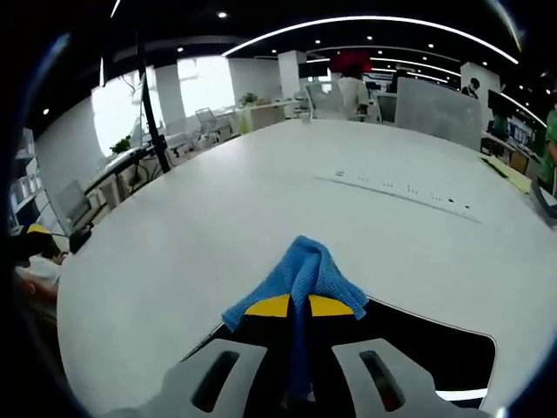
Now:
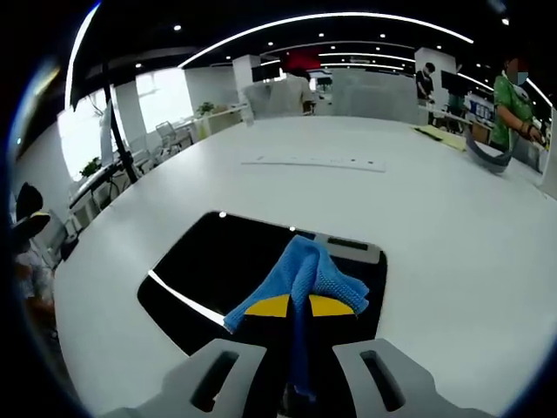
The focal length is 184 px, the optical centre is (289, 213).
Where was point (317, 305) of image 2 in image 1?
on the gripper
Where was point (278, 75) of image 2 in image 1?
[324, 74]
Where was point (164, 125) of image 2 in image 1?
[204, 111]
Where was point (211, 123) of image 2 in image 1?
[253, 115]
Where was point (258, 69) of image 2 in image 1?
[305, 66]
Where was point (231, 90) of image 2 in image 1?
[276, 84]
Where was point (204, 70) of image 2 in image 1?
[248, 62]
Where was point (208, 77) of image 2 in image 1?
[252, 69]
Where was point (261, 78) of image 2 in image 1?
[307, 76]
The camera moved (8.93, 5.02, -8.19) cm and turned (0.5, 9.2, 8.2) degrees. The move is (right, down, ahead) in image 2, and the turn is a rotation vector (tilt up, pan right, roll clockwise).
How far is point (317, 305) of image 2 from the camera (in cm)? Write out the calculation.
Match in image 1: it moves with the camera, so can't triangulate
Depth ≈ 9.2 cm
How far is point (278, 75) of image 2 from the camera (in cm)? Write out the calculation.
Match in image 1: (324, 74)
Lens distortion: too large to triangulate
Depth ≈ 280.4 cm
